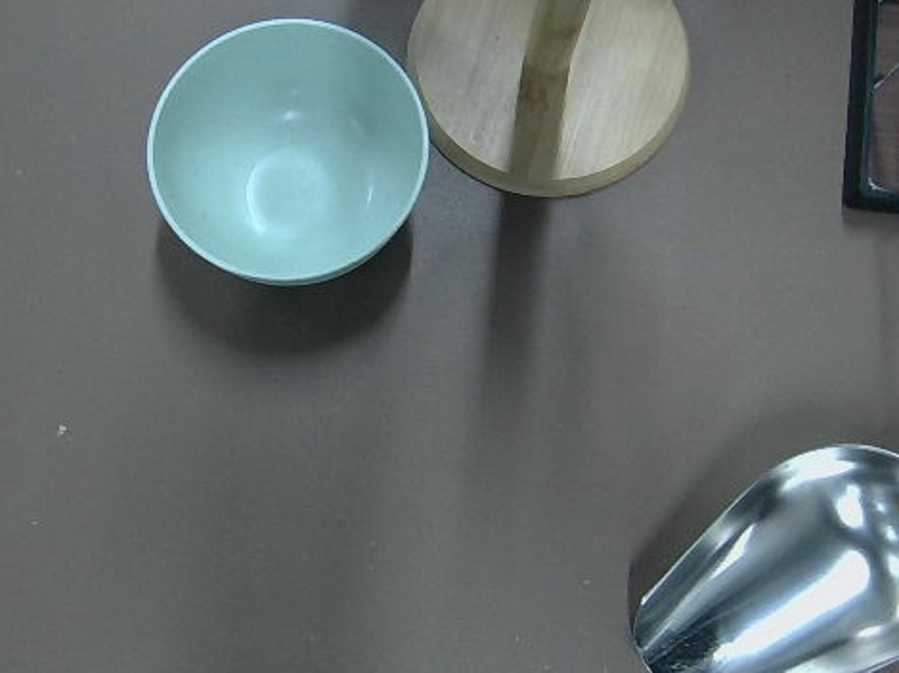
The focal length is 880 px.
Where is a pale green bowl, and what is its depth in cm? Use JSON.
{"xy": [287, 148], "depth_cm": 46.8}
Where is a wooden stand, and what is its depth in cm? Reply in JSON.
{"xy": [549, 54], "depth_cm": 44.6}
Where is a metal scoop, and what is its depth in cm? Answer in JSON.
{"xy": [798, 589], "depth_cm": 40.9}
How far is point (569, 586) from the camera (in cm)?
43.0
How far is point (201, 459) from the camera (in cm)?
45.0
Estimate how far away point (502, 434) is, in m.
0.45
